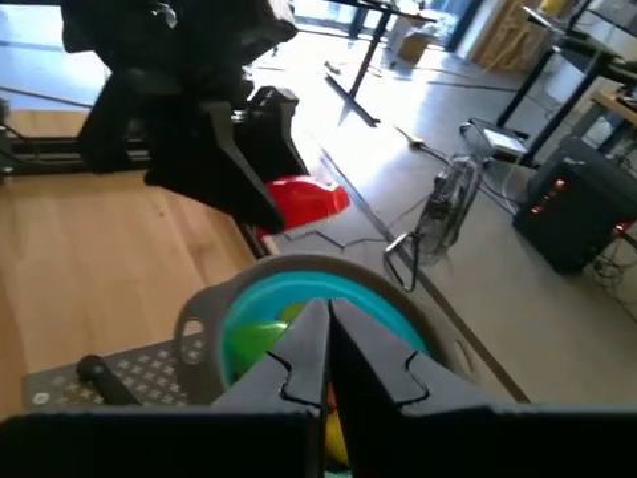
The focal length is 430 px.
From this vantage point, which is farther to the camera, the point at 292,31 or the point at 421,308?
the point at 421,308

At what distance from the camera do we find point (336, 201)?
0.828 ft

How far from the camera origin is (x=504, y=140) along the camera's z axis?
358.8 centimetres

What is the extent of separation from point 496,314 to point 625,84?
1.927 metres

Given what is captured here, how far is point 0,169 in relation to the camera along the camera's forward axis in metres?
0.584

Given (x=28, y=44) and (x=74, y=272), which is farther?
(x=28, y=44)

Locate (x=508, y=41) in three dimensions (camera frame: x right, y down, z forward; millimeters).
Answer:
(2337, -2429, 5386)

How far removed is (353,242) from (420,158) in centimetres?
126.4

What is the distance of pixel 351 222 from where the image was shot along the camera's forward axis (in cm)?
232.1

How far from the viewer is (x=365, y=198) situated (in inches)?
99.97

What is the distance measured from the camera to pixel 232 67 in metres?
0.261

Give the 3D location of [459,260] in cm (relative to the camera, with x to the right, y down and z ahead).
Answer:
(77.8, 12.1, 242.3)

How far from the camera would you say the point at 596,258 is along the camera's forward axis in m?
2.784

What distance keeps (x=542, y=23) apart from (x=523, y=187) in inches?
46.90

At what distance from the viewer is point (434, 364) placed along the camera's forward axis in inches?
2.80

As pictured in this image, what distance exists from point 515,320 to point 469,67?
4146 millimetres

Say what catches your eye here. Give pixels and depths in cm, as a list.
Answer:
- blue bowl (320, 284): 39.9 cm

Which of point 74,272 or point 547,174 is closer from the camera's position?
point 74,272
